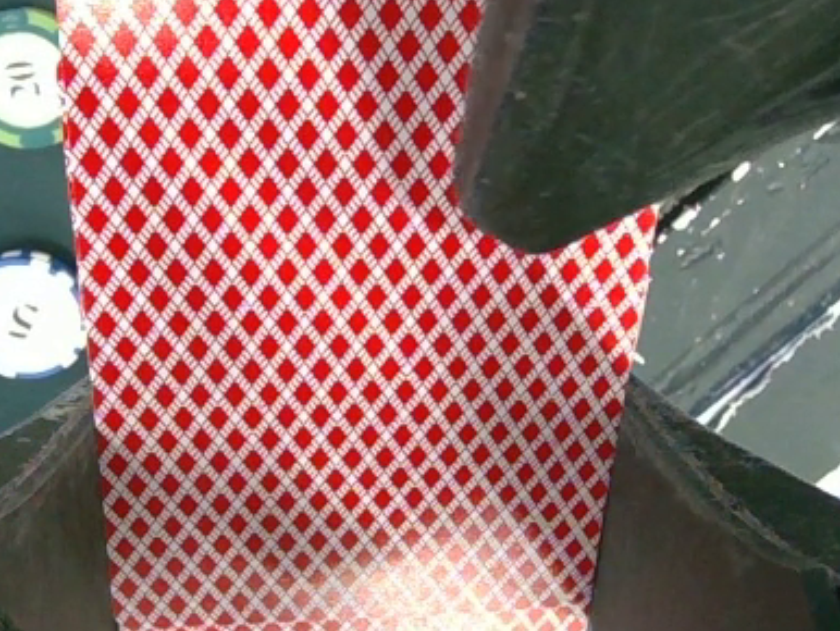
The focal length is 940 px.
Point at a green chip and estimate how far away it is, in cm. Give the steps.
Location: (9, 96)
Edges: (2, 11), (12, 147)
Apparent span = √((12 − 2)² + (147 − 11)²) = 136 px
Real span ≈ 3.9 cm
Depth = focal length × real span / apparent span = 940 × 3.9 / 136 = 27.0 cm
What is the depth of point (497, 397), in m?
0.111
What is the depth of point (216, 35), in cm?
9.1
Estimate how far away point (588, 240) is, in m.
0.104
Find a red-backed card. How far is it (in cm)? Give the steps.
Location: (362, 368)
Edges: (90, 319), (644, 278)
Apparent span = √((644 − 90)² + (319 − 278)²) = 556 px
Real span ≈ 6.2 cm
Depth = focal length × real span / apparent span = 940 × 6.2 / 556 = 10.5 cm
